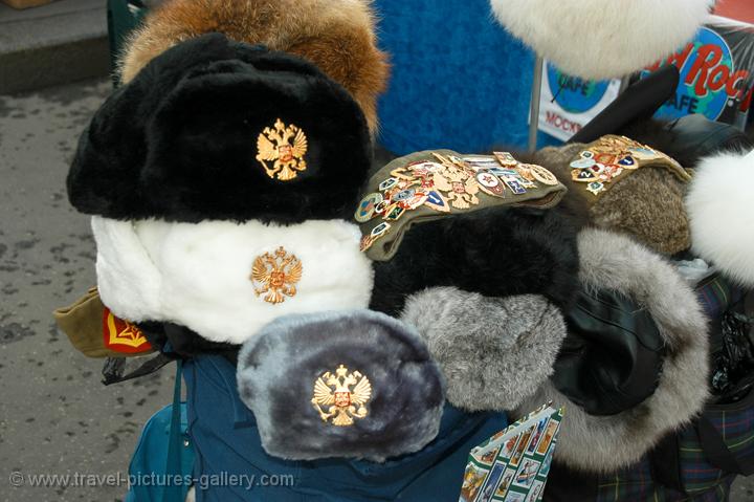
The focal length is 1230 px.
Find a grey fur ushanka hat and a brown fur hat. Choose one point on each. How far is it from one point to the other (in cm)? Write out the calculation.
Grey fur ushanka hat: at (340, 386), depth ≈ 107.8 cm
Brown fur hat: at (633, 202), depth ≈ 127.8 cm
Difference in the image plane ≈ 34.2 cm
Depth difference = 127.8 − 107.8 = 20.0 cm
Total distance = √(difference in the image plane² + depth difference²) = √(34.2² + 20.0²) = 39.6 cm
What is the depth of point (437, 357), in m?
1.121
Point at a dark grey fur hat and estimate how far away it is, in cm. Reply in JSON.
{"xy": [677, 369], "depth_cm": 122.2}
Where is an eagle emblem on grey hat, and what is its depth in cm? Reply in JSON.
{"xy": [341, 396], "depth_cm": 107.7}
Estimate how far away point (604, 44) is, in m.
1.389
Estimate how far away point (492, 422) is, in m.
1.239
